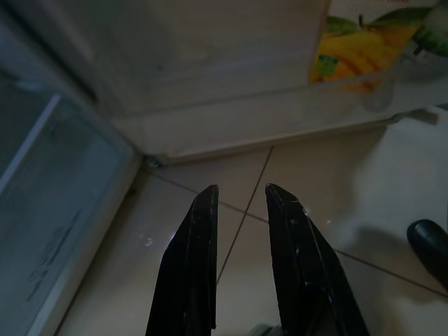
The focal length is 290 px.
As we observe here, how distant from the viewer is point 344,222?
62.0cm

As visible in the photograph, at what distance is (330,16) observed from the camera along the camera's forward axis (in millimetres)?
232

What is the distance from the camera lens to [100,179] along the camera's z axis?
1.901 ft

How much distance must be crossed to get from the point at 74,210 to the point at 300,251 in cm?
55.4

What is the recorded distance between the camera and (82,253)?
1.894ft

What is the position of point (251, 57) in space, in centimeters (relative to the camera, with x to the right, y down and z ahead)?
(3.2, -13.1, 34.1)

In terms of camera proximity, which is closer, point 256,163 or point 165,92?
point 165,92

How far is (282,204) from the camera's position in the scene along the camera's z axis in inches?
3.44

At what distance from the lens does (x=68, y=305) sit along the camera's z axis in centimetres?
61.1

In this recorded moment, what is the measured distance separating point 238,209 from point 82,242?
32.6cm

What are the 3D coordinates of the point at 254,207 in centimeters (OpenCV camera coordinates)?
(6.7, 8.9, 65.0)

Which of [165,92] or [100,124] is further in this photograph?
[100,124]

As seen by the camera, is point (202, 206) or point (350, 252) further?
point (350, 252)

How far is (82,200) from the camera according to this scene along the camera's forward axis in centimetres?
55.0

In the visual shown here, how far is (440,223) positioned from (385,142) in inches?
8.01

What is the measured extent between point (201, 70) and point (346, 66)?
0.164 metres

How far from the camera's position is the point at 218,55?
33.4cm
